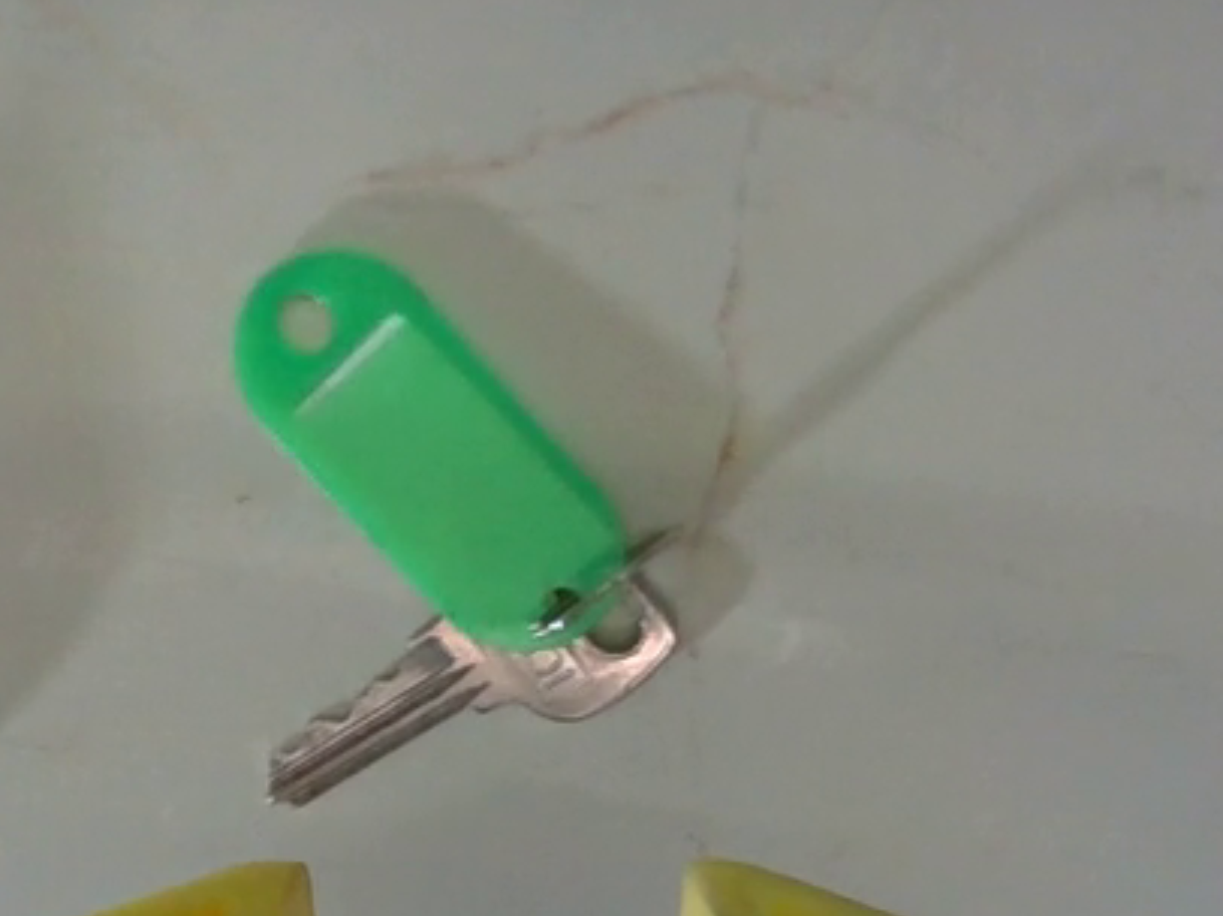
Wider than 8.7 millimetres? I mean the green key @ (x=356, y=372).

yes

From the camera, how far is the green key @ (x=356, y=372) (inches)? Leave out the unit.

4.7

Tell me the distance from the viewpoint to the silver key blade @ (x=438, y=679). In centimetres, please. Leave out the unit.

13.3

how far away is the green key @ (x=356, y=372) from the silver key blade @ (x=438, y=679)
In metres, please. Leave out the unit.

0.037

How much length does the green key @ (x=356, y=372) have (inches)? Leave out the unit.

1.9

